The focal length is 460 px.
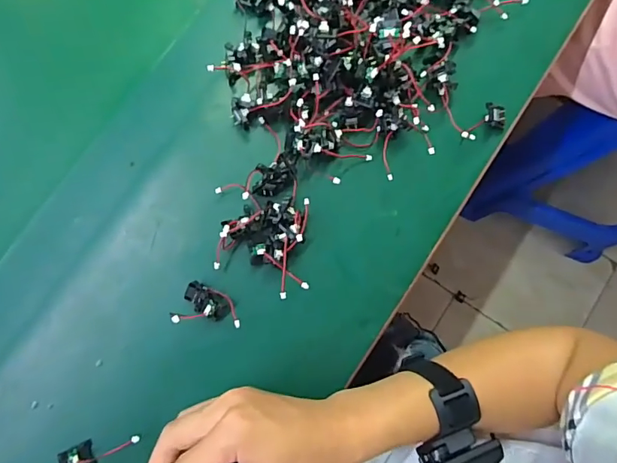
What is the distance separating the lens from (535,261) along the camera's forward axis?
115.0cm

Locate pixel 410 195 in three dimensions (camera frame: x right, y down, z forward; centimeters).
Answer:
(9.2, -3.3, 41.8)

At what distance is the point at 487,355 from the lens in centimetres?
38.5

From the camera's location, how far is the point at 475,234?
3.748ft

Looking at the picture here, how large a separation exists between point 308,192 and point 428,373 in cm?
17.9

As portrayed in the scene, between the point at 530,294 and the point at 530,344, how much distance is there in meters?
0.858

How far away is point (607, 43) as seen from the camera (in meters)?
0.562

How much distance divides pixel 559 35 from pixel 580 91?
23.2cm

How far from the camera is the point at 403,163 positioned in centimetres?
42.2

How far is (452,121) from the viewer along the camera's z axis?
1.373ft

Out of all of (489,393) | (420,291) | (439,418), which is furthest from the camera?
(420,291)

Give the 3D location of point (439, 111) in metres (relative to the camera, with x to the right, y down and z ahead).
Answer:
(0.120, -0.110, 0.426)

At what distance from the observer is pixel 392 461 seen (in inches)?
17.76

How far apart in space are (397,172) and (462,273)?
2.630ft

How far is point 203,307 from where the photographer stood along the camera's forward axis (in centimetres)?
37.7

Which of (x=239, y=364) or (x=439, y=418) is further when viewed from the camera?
(x=239, y=364)

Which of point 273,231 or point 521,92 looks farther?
point 521,92

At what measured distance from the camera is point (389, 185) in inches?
16.48

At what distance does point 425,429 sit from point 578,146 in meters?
0.656

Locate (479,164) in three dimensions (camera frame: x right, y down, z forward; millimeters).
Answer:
(155, -61, 422)

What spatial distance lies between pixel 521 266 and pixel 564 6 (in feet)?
2.712

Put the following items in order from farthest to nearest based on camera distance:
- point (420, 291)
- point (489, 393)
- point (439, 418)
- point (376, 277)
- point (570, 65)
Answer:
1. point (420, 291)
2. point (570, 65)
3. point (376, 277)
4. point (489, 393)
5. point (439, 418)

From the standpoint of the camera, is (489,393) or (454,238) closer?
(489,393)
